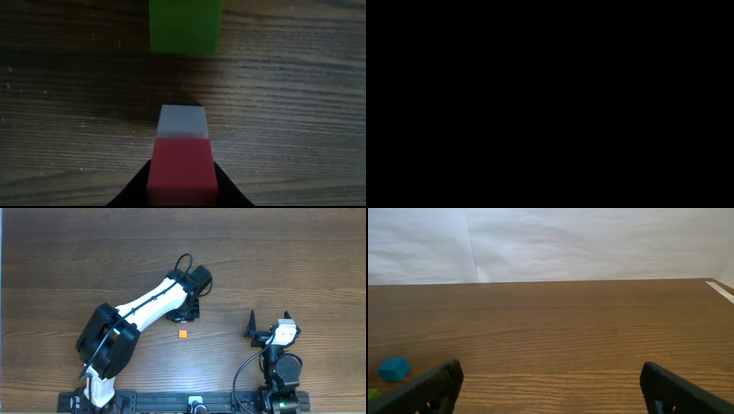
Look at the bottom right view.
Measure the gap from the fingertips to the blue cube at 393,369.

317 mm.

